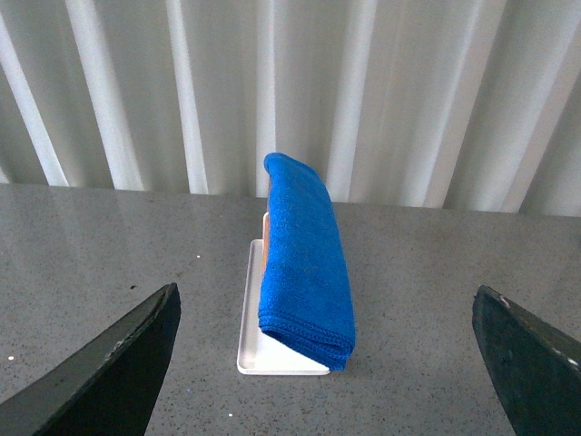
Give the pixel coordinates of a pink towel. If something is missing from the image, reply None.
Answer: None
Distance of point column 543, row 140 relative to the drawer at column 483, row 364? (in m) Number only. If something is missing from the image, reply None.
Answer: None
Point to the tray. If something is missing from the image, reply None.
Answer: column 250, row 341
How far does the camera sit from point column 75, row 302? (in m) Number only.
Answer: 0.480
